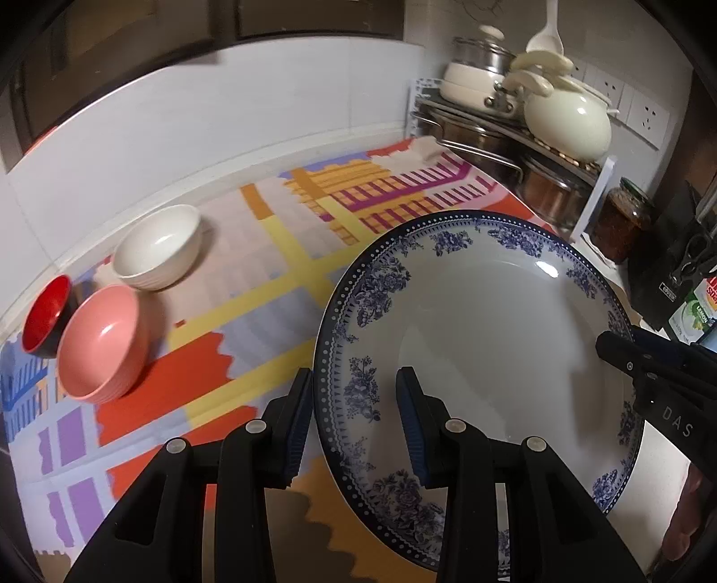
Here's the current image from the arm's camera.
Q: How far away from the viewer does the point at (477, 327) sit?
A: Around 5.6 in.
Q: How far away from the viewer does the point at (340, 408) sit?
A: Around 4.2 in.
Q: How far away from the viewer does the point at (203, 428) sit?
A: Around 7.2 in.
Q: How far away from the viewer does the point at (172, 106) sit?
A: Around 9.3 in.
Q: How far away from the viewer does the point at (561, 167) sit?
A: Around 11.7 in.
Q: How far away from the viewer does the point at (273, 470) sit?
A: Around 2.5 in.
